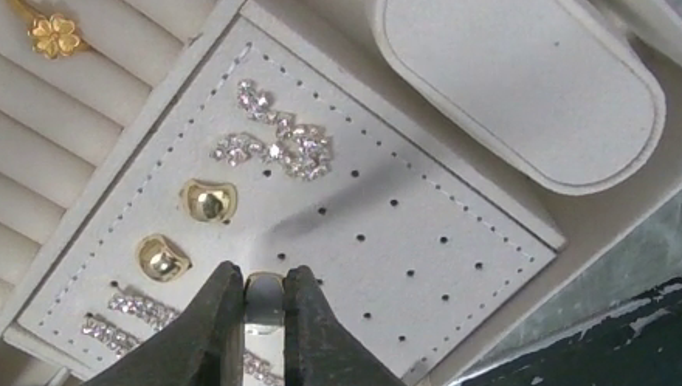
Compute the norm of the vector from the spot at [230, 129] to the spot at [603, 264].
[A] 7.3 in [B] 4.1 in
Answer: [A] 7.3 in
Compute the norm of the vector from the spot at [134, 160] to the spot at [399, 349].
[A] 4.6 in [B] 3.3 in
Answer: [B] 3.3 in
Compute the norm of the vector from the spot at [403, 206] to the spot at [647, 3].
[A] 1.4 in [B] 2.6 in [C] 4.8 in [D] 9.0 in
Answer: [B] 2.6 in
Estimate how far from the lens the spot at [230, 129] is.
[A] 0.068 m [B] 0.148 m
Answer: [B] 0.148 m
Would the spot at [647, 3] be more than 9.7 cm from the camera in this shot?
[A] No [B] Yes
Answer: [B] Yes
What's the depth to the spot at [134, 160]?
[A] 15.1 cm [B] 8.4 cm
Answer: [A] 15.1 cm
